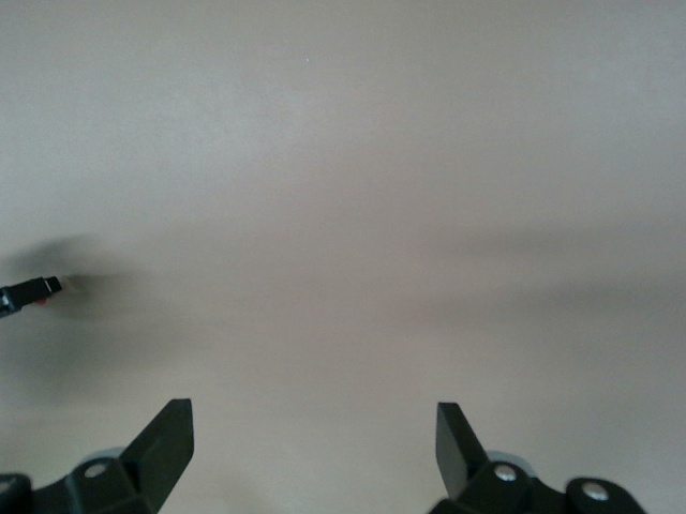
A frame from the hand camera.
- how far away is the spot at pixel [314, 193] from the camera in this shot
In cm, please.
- About 51.3 cm from the camera.
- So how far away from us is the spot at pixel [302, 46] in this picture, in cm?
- About 47.2 cm.
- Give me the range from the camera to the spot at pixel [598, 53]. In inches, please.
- It's roughly 17.4 in from the lens.
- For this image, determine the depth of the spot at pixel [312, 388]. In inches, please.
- I'd say 22.7 in.
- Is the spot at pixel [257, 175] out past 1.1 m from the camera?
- no
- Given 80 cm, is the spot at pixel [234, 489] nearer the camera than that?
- yes
